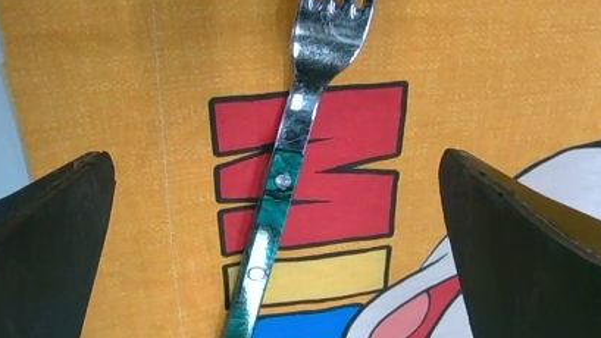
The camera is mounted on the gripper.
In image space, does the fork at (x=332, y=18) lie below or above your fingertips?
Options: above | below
above
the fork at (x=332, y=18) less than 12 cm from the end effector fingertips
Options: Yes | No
Yes
